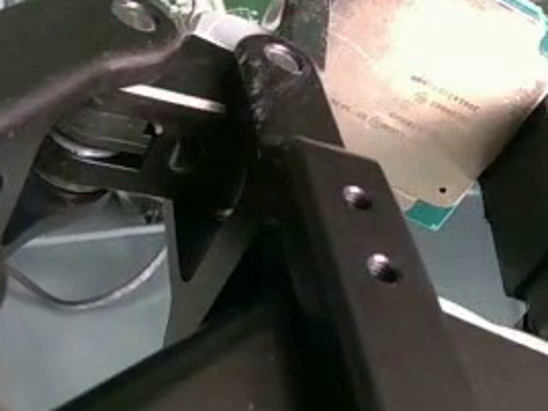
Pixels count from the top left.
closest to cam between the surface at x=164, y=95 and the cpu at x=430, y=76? The surface at x=164, y=95
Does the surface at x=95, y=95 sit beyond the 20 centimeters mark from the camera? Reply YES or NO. NO
